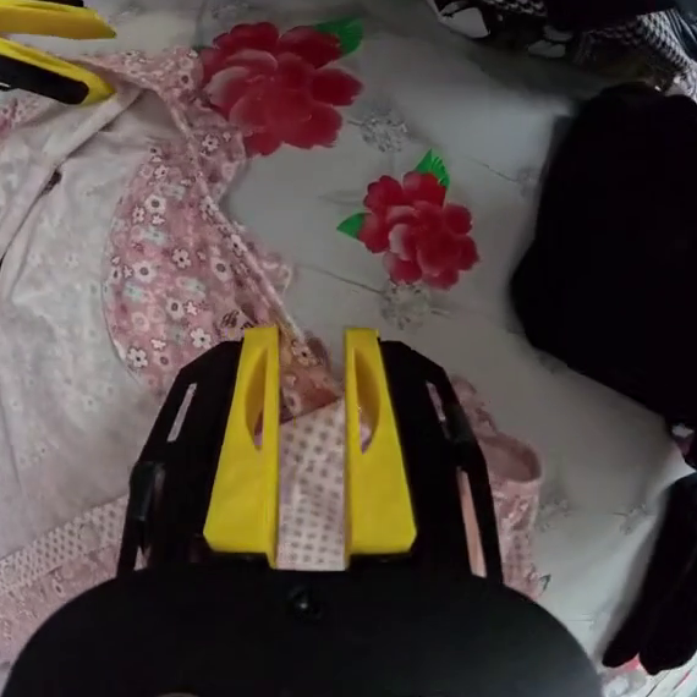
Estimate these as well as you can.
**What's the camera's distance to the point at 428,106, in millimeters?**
Approximately 178 mm

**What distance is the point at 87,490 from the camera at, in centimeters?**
Approximately 14.0 cm

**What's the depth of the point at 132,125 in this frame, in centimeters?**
Approximately 14.3 cm

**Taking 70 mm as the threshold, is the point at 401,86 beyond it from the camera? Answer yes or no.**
Yes

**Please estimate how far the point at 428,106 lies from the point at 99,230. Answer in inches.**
Approximately 8.2 in

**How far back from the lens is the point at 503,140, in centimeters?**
Approximately 18.4 cm

